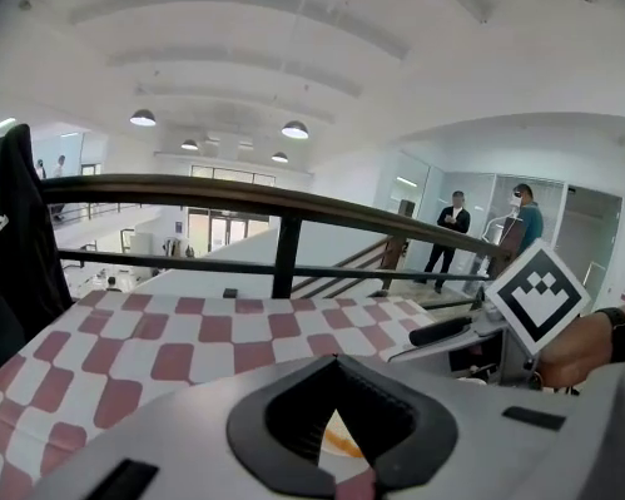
nearer item, the spot at (481, 197) vs the spot at (226, 130) - the spot at (481, 197)
the spot at (312, 293) camera depth - 2.1 m
viewer distance to the spot at (420, 148) - 2.9 m
depth reading for the spot at (391, 346) - 0.4 m
lens-to-spot at (222, 135) distance - 4.9 m
